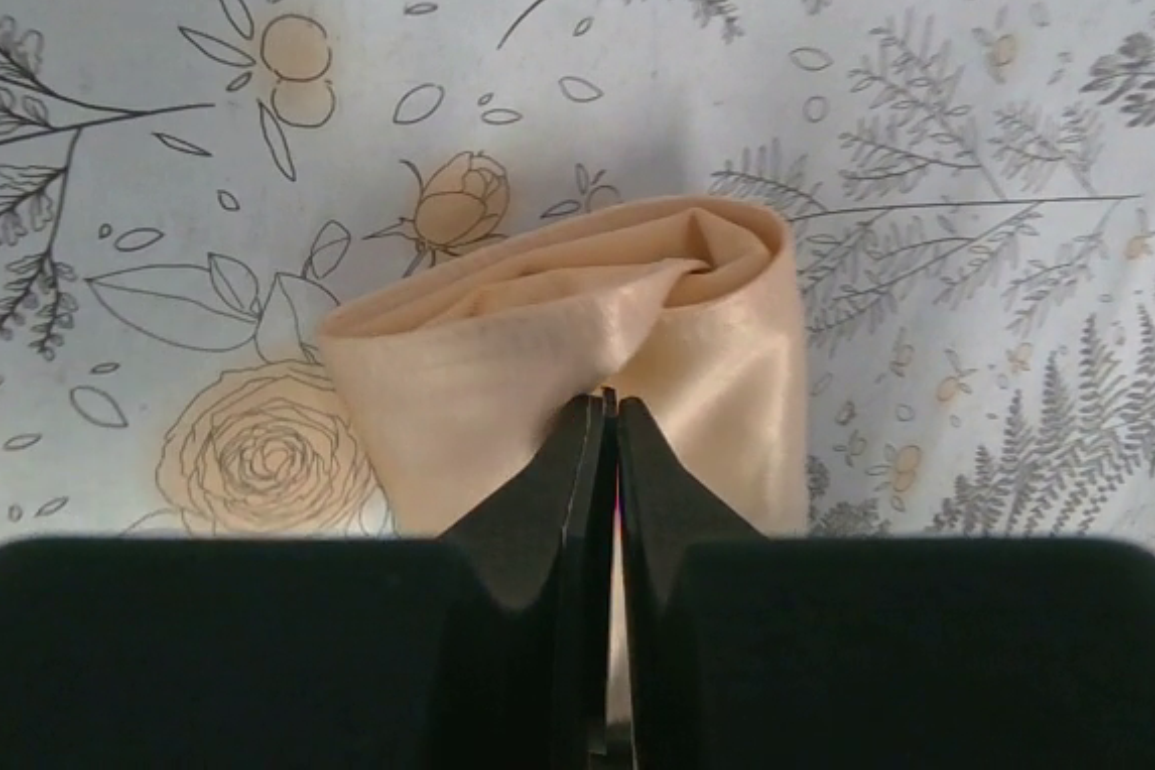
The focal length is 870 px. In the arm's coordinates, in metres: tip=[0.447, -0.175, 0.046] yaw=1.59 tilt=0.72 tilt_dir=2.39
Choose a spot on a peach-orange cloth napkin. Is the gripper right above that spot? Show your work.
Peach-orange cloth napkin: at (639, 301)
Going straight down, the gripper lands at: (529, 338)
Error right in the picture ≈ 0.003 m
Error up in the picture ≈ 0.020 m
Picture right, in the arm's axes = (cos(yaw), sin(yaw)) = (cos(1.59), sin(1.59)) = (-0.019, 1.000)
Picture up, in the arm's axes = (-sin(yaw), cos(yaw)) = (-1.000, -0.019)
Move = error right * picture right + error up * picture up = 0.003 * (-0.019, 1.000) + 0.020 * (-1.000, -0.019) = (-0.020, 0.003) m
Goal = tip + move = (0.447, -0.175) + (-0.020, 0.003) = (0.427, -0.172) m
Length of the move = sqrt((-0.020)^2 + 0.003^2) = 0.02022 m
Lined up (within 0.02 m)? 0.02022 >= 0.02, so no
